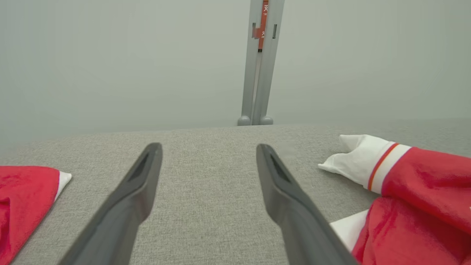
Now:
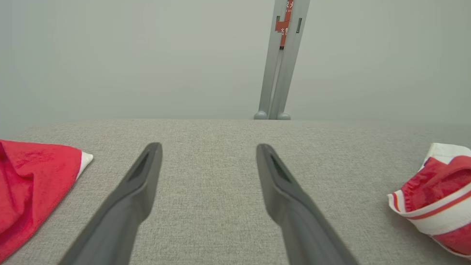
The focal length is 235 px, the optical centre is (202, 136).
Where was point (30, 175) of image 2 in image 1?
[6, 199]
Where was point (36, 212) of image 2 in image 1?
[13, 238]
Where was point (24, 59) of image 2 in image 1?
[1, 76]
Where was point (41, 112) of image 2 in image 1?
[21, 128]
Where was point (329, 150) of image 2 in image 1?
[306, 153]
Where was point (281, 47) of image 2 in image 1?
[259, 50]
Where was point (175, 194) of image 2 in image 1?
[155, 209]
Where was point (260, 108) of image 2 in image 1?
[243, 113]
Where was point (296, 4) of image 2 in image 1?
[271, 8]
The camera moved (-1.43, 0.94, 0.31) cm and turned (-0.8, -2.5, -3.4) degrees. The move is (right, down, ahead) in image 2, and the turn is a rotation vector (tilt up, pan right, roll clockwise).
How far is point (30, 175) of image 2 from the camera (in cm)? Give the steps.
Same point in image 1: (6, 199)
Lens distortion: too large to triangulate
Depth by eye: about 23.8 cm
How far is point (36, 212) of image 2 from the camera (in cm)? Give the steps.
Same point in image 1: (13, 238)
Lens distortion: too large to triangulate
Depth by eye: about 20.9 cm
